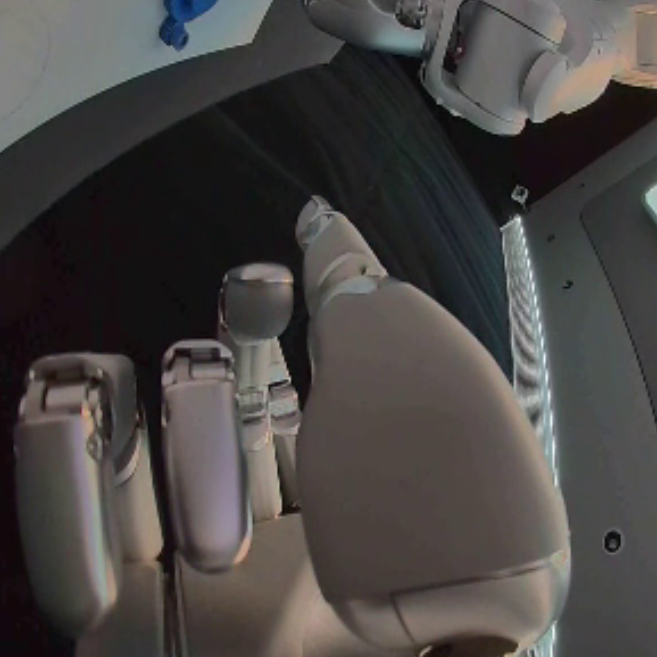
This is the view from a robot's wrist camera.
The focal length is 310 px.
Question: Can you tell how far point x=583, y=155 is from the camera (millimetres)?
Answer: 2101 millimetres.

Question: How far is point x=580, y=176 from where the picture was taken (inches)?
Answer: 84.2 inches.

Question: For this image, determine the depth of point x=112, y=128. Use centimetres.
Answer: 23.3 centimetres.

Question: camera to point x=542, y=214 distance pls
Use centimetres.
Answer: 233.3 centimetres.

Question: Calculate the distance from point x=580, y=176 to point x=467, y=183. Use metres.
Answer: 1.165 metres.

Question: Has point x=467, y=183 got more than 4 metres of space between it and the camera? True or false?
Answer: False.

